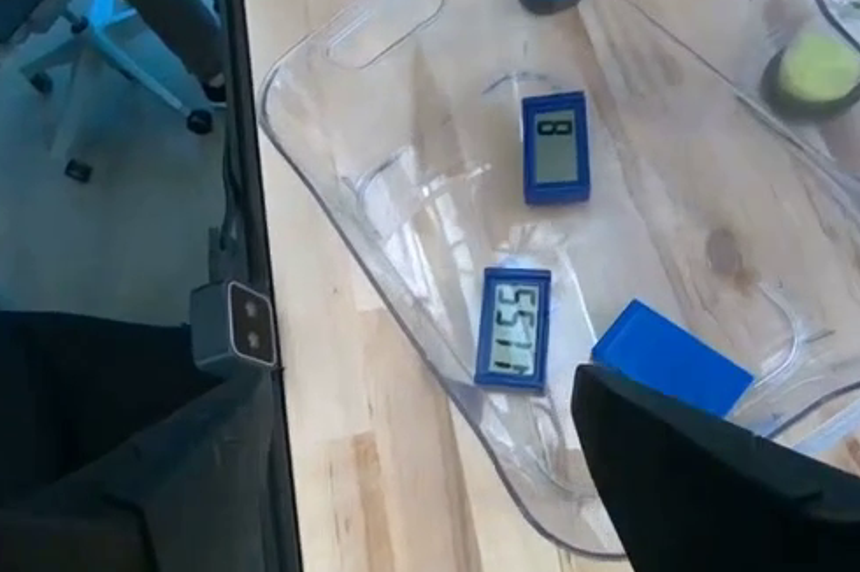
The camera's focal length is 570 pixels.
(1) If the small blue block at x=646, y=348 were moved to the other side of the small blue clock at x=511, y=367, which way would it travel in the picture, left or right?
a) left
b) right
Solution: a) left
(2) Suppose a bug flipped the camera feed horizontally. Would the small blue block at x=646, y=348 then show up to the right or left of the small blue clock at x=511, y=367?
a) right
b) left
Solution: b) left
